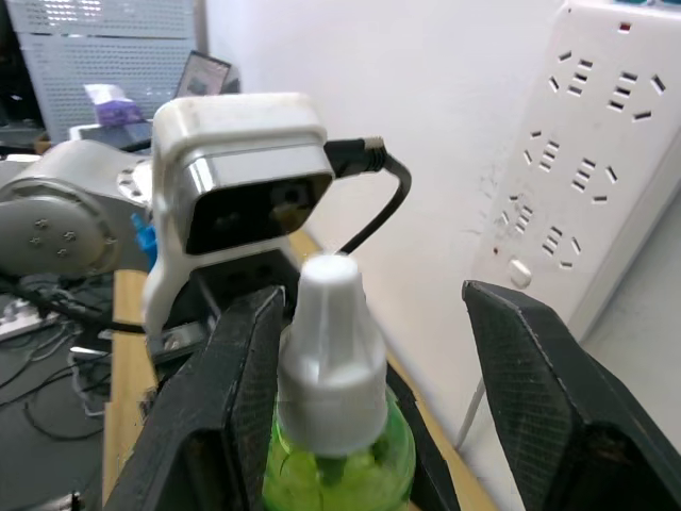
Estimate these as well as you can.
In this image, the depth of pixel x=491, y=248 is roughly 29cm.
The distance between the lens and the cap @ x=331, y=341 is 9cm.
Between pixel x=317, y=297 and pixel x=268, y=241, the one more in the foreground is pixel x=317, y=297.
The distance separating the cap @ x=331, y=341 and pixel x=317, y=297 is roughly 1cm.
